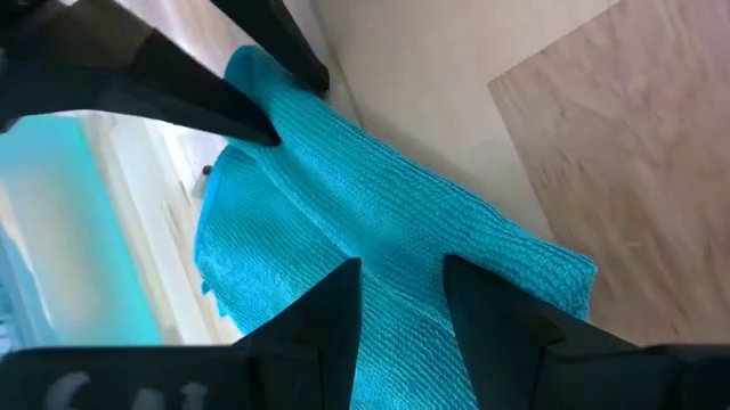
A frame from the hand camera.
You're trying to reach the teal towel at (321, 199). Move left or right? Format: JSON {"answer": "left"}
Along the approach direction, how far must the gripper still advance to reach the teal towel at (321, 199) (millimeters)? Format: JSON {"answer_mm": 17}
